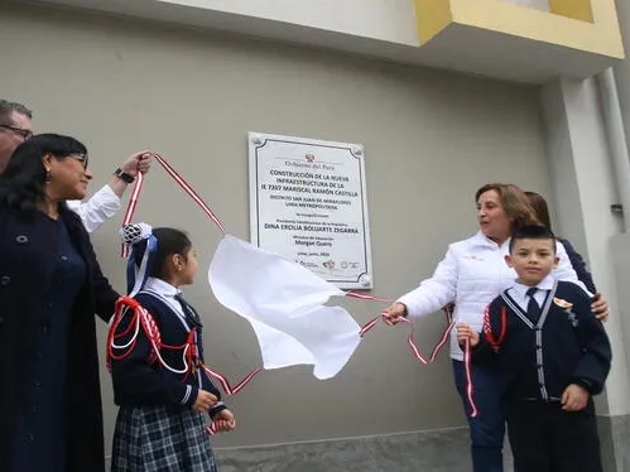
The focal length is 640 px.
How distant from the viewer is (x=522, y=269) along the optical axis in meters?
2.82

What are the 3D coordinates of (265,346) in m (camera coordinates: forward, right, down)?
(3.02, -0.23, 0.52)

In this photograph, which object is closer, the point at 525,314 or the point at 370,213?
the point at 525,314

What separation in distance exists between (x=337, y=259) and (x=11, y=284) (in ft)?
6.76

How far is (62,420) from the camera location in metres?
2.21

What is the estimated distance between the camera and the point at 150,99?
359 cm

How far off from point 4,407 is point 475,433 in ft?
6.73

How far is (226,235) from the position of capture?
3.32 metres

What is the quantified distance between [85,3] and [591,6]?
3311 millimetres

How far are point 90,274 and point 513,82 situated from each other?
356 cm

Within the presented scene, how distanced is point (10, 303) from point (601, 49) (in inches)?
157

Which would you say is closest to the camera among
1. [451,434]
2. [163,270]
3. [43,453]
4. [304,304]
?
[43,453]

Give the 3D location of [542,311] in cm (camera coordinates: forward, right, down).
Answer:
(273, 97, 32)

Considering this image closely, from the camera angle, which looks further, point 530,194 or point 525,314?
point 530,194

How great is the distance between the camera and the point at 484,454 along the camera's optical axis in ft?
9.78

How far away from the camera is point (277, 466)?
136 inches

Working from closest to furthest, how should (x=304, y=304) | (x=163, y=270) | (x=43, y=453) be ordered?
1. (x=43, y=453)
2. (x=163, y=270)
3. (x=304, y=304)

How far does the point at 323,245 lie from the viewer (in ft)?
12.4

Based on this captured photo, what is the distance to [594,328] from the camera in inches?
106

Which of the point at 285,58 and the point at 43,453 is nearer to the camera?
the point at 43,453

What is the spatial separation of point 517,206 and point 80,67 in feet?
8.00

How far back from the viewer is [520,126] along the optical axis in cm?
473

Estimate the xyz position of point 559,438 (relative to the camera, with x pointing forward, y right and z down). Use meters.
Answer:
(2.63, 1.00, 0.83)
